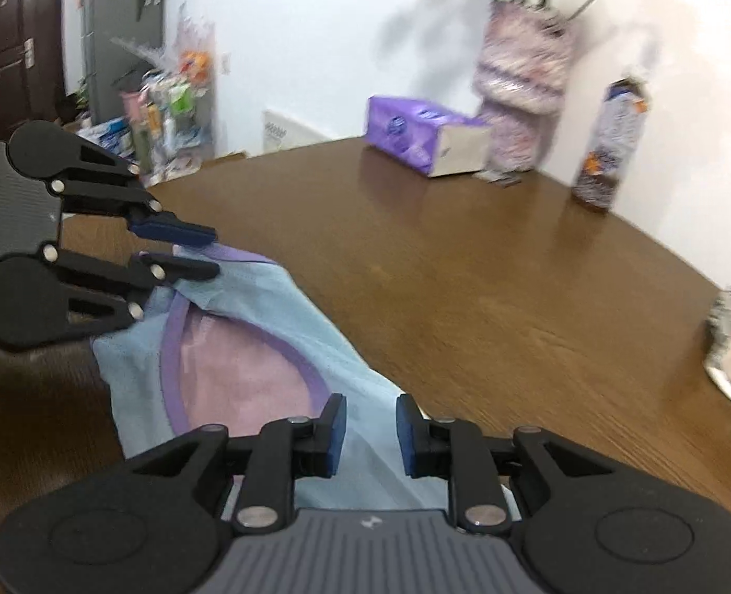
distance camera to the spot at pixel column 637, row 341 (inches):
10.5
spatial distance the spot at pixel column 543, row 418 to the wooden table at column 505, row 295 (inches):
4.4
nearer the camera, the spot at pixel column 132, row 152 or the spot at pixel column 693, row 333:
spot at pixel column 693, row 333
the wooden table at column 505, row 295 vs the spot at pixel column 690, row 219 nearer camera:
wooden table at column 505, row 295
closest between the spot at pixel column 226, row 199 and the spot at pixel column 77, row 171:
spot at pixel column 77, row 171
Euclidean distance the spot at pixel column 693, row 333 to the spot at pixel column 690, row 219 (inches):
8.6
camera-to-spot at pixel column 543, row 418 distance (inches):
8.1
